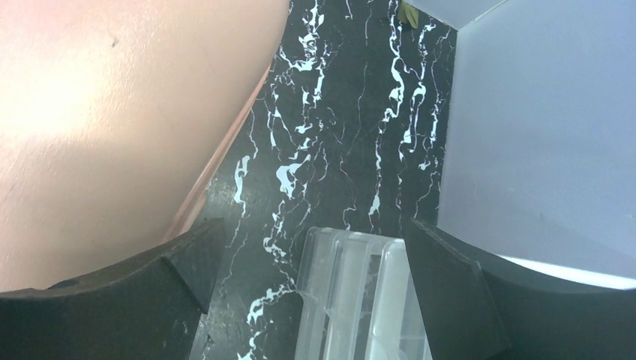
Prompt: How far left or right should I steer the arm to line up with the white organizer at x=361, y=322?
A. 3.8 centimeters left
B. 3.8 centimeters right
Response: B. 3.8 centimeters right

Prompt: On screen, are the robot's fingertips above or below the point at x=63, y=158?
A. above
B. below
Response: B. below

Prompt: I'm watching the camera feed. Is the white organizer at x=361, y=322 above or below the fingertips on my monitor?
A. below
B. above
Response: A. below

